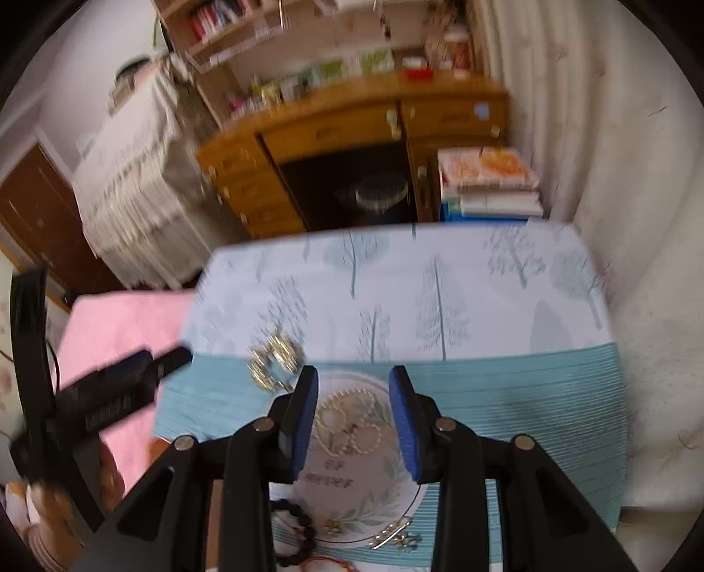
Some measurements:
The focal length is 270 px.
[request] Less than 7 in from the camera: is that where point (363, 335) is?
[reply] Nope
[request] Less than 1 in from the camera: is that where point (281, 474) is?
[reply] Nope
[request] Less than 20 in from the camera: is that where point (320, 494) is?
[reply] Yep
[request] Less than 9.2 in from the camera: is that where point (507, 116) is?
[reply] Nope
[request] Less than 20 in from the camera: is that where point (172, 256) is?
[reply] Nope
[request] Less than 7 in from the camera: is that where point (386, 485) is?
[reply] Nope
